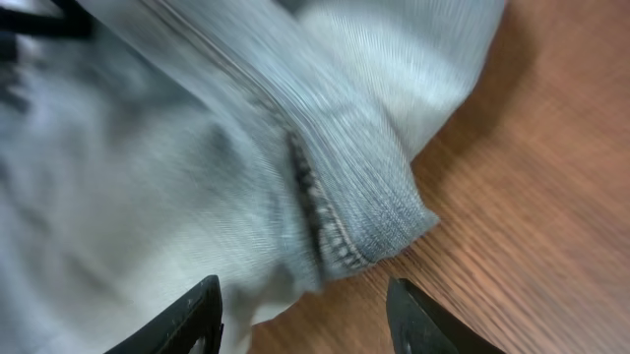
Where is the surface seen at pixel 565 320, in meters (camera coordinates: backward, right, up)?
(-0.117, 0.094, -0.053)

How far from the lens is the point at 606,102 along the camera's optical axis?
11.2 centimetres

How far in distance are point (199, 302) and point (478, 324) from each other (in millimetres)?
110

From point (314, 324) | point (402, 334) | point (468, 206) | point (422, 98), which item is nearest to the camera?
point (402, 334)

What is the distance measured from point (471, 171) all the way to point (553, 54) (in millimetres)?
52

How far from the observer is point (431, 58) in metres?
0.10

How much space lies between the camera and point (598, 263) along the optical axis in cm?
11.4

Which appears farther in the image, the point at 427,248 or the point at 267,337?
the point at 267,337

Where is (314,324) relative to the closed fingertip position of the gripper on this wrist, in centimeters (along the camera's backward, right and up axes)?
(-5.3, 0.1, -3.4)

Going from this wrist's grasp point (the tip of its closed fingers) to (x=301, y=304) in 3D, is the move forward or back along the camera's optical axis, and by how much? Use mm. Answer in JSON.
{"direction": "forward", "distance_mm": 55}

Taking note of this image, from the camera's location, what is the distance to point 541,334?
0.391 feet

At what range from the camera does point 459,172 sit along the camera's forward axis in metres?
0.13

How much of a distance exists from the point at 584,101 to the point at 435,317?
0.339 ft

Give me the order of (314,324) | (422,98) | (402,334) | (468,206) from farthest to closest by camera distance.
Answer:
(314,324)
(468,206)
(422,98)
(402,334)

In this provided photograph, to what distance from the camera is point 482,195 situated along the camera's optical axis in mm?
125

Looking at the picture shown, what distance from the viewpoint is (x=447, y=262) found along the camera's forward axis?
0.13 meters

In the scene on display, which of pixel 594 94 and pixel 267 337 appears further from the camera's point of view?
pixel 267 337

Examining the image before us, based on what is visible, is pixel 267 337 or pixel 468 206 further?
pixel 267 337

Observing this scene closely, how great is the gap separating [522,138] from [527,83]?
0.02 metres

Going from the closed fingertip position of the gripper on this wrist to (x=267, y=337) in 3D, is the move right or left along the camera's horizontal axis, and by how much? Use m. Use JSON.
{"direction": "left", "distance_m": 0.022}

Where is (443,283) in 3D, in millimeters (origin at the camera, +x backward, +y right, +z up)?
(-130, 54, -44)

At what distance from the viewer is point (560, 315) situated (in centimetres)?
11.7

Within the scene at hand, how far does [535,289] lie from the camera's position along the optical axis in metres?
0.12

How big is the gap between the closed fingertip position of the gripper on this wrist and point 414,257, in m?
0.06

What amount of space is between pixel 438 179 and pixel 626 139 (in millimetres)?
63

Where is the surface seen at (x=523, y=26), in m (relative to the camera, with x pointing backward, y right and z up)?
(-0.120, 0.080, 0.057)

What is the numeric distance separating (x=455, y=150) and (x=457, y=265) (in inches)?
1.81
